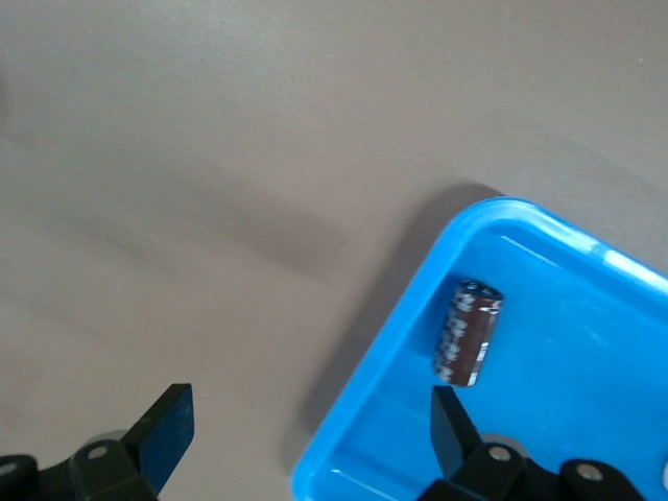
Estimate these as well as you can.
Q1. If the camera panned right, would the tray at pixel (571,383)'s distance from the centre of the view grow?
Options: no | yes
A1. no

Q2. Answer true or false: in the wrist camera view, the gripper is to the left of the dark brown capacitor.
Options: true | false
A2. true

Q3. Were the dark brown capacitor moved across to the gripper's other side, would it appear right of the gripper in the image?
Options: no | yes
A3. no

